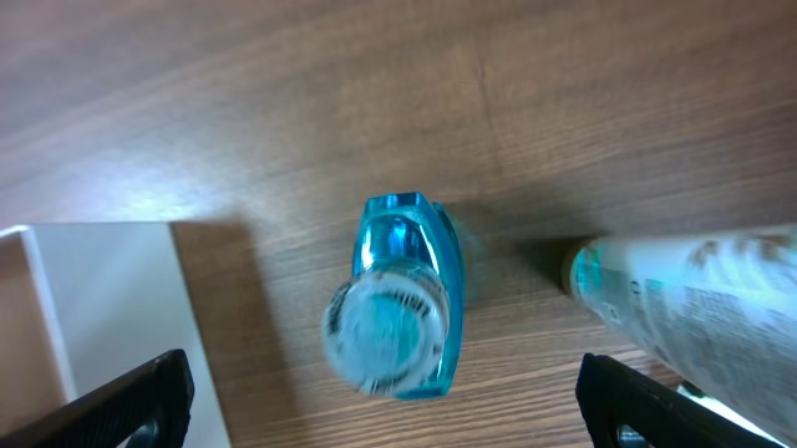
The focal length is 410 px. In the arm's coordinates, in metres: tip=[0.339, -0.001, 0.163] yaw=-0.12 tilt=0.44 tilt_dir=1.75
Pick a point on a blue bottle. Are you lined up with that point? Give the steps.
Blue bottle: pixel (399, 299)
Where the gripper would land: (398, 359)
Offset right in the image ≈ -0.001 m
Offset up in the image ≈ 0.015 m
Image right, in the arm's axes = (cos(yaw), sin(yaw)) = (cos(-0.12), sin(-0.12)) = (0.993, -0.120)
Image up, in the arm's axes = (-sin(yaw), cos(yaw)) = (0.120, 0.993)
Move = offset right · image right + offset up · image up = -0.001 · (0.993, -0.120) + 0.015 · (0.120, 0.993) = (0.001, 0.015) m
Goal = tip + move = (0.339, -0.001) + (0.001, 0.015) = (0.340, 0.014) m
Length of the move = √(0.001² + 0.015²) = 0.015 m
Lined up (within 0.02 m)? 0.015 < 0.02, so yes
